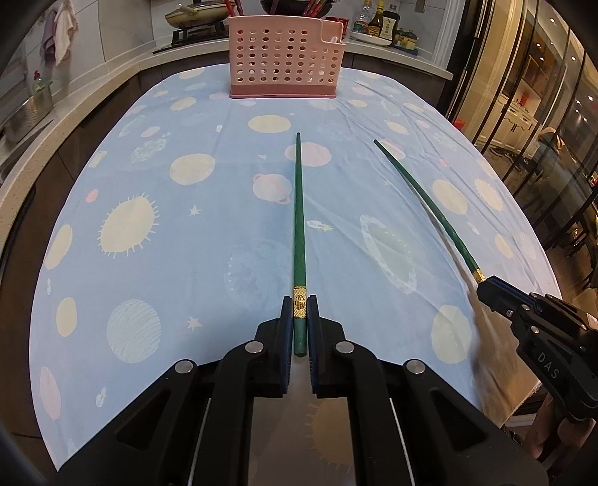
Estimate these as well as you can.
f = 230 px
(1) Quick sanity check: pixel x=363, y=145 more than 40 cm out from the camera? Return a boolean.
Solution: false
(2) Quick sanity check: pixel x=283, y=332 more than 20 cm out from the camera? Return a boolean.
Solution: false
(3) Quick sanity check: pixel x=231, y=228 more than 40 cm out from the camera? Return a boolean.
Solution: false
(4) Quick sanity check: pixel x=268, y=371 more than 10 cm out from the camera? Return a boolean.
Solution: false
(5) Quick sanity check: pixel x=335, y=431 more than 18 cm out from the camera? Return a boolean.
Solution: false
(6) Quick sanity check: pixel x=464, y=333 more than 30 cm out from the camera? Return a boolean.
Solution: false
